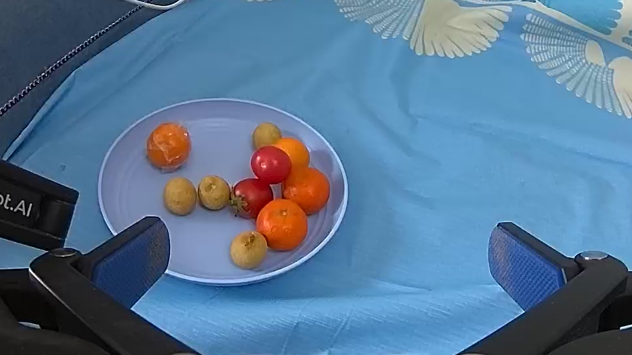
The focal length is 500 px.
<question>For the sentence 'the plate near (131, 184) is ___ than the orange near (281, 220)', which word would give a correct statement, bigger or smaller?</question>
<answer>bigger</answer>
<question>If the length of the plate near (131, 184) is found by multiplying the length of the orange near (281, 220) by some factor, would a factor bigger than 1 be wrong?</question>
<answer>no</answer>
